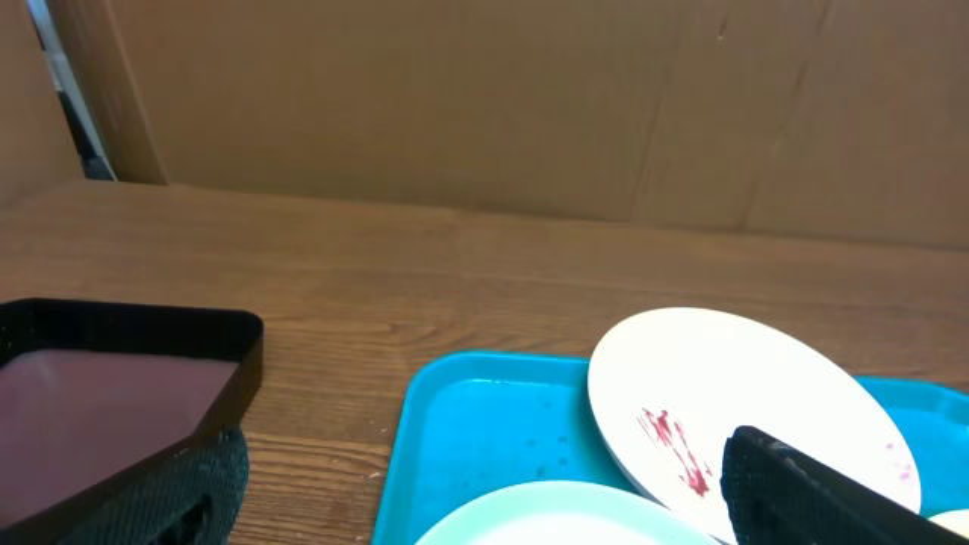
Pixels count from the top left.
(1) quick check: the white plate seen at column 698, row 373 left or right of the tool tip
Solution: Right.
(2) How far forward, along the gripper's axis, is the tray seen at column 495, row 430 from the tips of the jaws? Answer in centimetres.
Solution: Still 16.4 cm.
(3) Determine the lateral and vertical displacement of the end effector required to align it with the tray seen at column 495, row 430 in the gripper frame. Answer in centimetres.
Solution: The gripper should go 0.7 cm right and 15.2 cm down.
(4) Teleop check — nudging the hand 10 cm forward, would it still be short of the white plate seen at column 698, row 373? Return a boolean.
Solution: true
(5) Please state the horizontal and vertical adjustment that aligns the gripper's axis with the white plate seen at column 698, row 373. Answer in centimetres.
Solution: Shift 15.3 cm right and 14.6 cm down.
